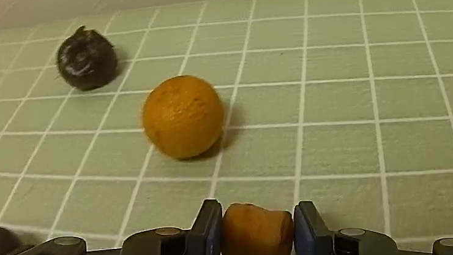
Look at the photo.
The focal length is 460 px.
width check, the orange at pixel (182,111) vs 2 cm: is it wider Yes
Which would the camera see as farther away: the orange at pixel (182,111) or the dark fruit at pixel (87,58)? The dark fruit
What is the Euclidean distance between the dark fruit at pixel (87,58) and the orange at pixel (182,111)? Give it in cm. Around 11.0 cm
